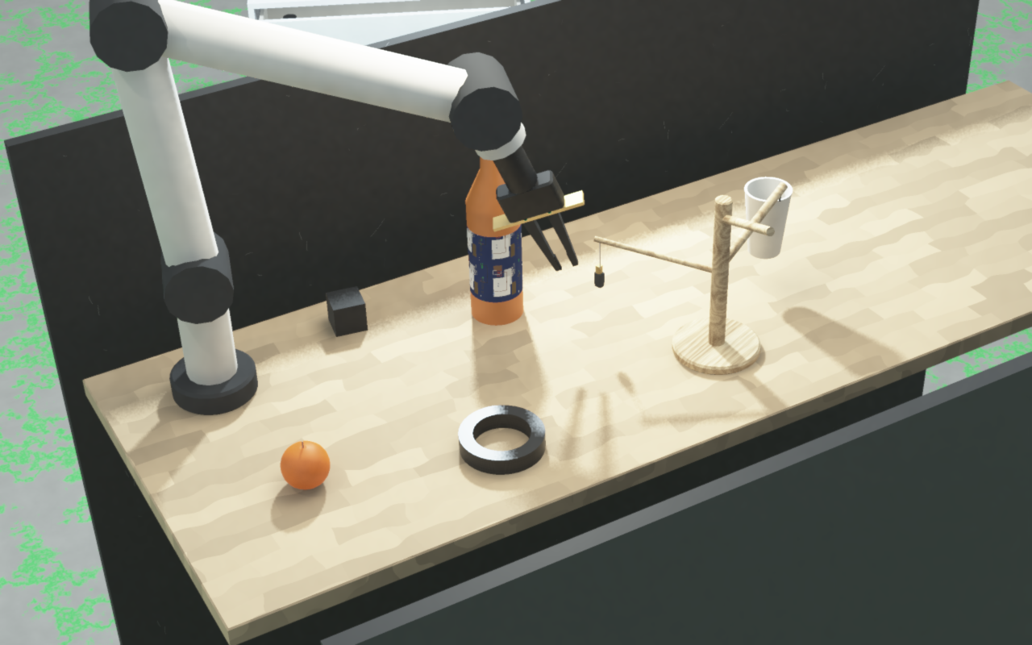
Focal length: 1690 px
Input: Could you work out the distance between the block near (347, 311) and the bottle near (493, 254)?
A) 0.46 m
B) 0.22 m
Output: B)
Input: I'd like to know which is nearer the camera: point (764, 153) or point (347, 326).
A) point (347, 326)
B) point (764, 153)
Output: A)
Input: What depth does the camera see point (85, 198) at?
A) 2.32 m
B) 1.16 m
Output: A)
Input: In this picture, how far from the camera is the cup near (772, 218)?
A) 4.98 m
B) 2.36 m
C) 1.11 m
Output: B)
